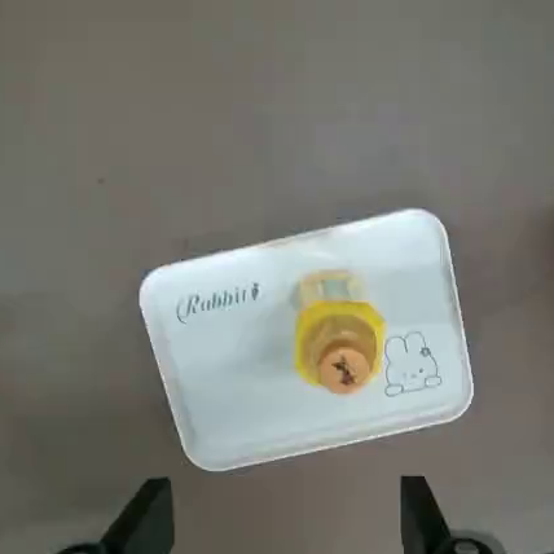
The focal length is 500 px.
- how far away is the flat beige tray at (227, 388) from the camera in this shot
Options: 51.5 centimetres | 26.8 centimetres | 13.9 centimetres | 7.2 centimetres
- 51.5 centimetres
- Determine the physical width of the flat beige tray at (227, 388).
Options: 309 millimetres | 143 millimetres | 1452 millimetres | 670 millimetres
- 309 millimetres
